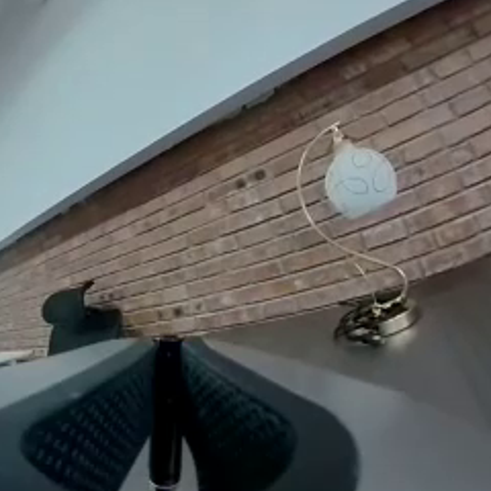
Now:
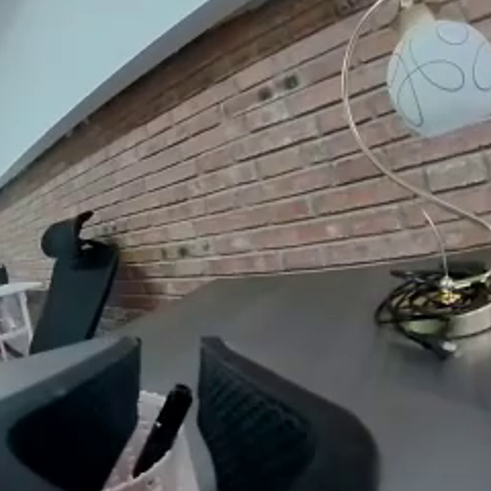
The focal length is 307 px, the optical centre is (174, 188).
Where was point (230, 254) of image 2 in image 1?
[219, 310]
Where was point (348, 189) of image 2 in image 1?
[308, 252]
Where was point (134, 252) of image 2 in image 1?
[131, 316]
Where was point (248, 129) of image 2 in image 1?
[228, 211]
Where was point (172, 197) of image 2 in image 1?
[166, 266]
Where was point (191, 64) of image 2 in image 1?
[180, 159]
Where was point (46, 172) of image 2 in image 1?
[38, 245]
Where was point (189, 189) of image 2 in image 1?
[181, 259]
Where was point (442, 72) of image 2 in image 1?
[355, 184]
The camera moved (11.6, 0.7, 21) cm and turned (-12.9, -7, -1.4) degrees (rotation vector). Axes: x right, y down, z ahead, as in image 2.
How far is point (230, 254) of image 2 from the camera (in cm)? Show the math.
In image 1: (219, 310)
Lens distortion: too large to triangulate
Depth by eye ≈ 83.9 cm
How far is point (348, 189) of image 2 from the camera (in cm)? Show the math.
In image 1: (308, 252)
Lens distortion: too large to triangulate
Depth by eye ≈ 61.8 cm
